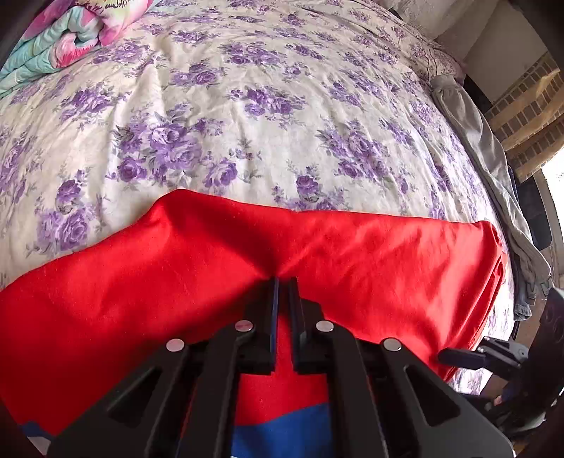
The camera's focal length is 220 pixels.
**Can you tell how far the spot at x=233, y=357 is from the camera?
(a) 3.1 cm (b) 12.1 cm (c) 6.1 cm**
c

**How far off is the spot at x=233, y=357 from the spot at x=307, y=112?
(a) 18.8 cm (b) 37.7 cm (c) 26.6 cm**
a

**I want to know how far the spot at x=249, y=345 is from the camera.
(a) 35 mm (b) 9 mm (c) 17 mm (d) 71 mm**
d

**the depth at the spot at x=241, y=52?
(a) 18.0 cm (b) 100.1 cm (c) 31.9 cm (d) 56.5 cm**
a

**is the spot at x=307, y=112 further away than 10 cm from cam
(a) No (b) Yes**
b

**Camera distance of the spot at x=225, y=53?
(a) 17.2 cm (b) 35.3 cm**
a

